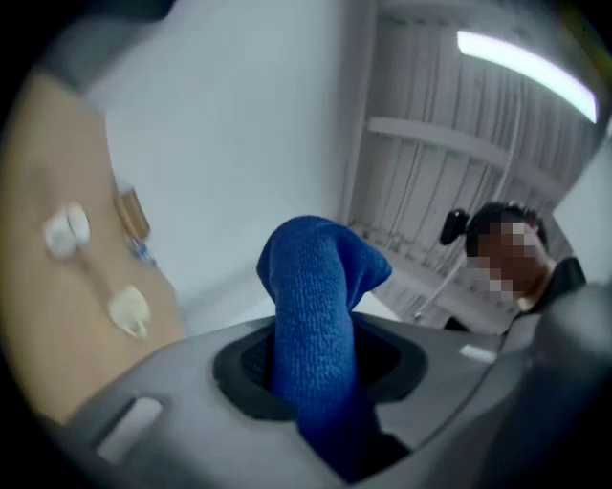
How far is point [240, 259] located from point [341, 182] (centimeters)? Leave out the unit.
126.9
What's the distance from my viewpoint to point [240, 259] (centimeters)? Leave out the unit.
104.5
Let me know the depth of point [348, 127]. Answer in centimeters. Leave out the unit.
113.8
